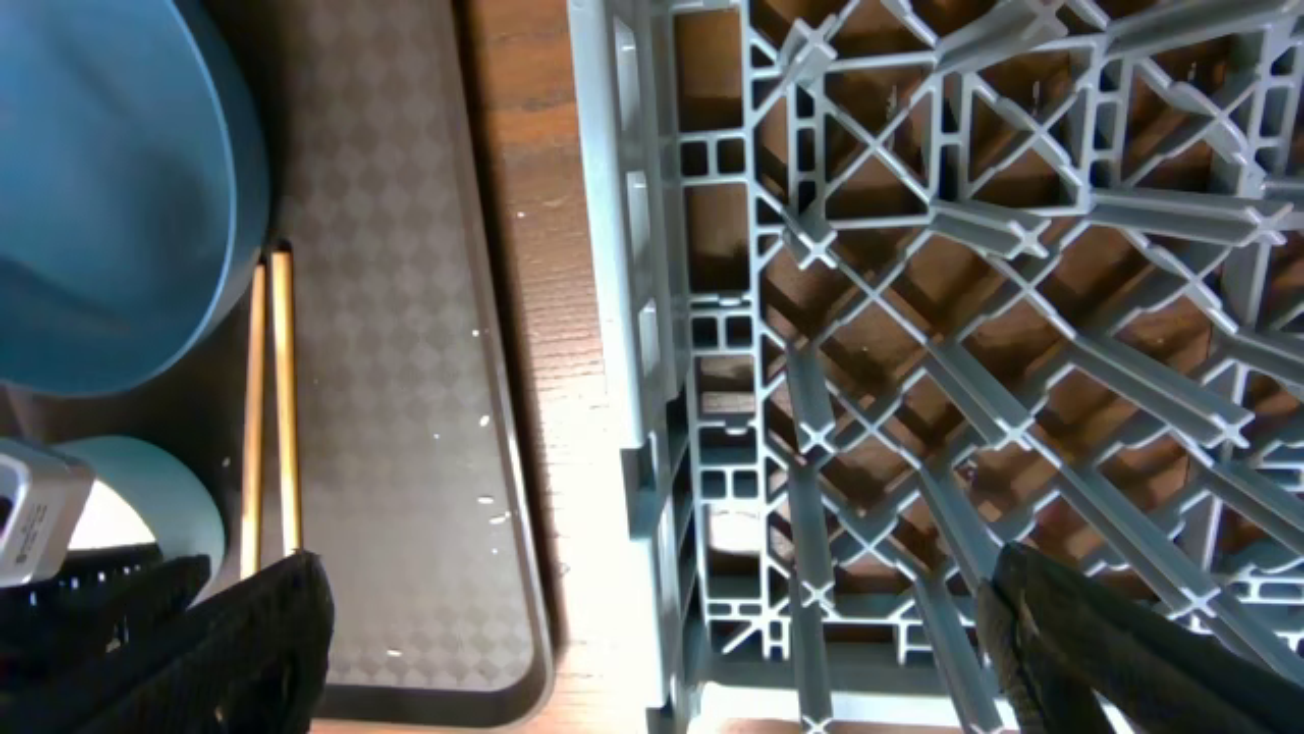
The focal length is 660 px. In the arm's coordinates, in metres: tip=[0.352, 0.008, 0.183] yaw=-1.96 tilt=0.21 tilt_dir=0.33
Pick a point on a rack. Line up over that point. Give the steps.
Rack: pixel (917, 306)
Spot straight below the gripper: (710, 335)
Offset right in the picture ≈ 0.081 m
Offset up in the picture ≈ 0.011 m
Picture right, in the arm's axes = (cos(yaw), sin(yaw)) = (cos(-1.96), sin(-1.96)) = (-0.379, -0.925)
Picture up, in the arm's axes = (-sin(yaw), cos(yaw)) = (0.925, -0.379)
Move = offset right × picture right + offset up × picture up = 0.081 × (-0.379, -0.925) + 0.011 × (0.925, -0.379) = (-0.021, -0.079) m
Goal = tip + move = (0.352, 0.008) + (-0.021, -0.079) = (0.331, -0.071) m
Distance to move = √((-0.021)² + (-0.079)²) = 0.082 m
Lined up already (within 0.02 m)? 0.082 ≥ 0.02, so no
